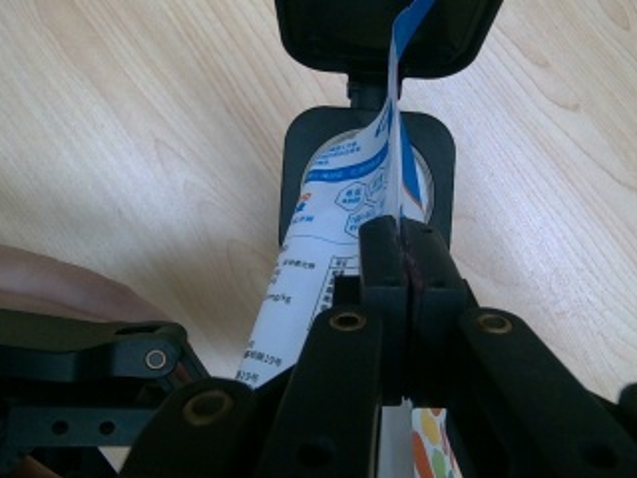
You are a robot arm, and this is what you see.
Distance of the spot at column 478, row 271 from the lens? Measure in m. 0.259 m
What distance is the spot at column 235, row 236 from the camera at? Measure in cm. 26.8 cm
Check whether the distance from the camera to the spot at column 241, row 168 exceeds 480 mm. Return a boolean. false
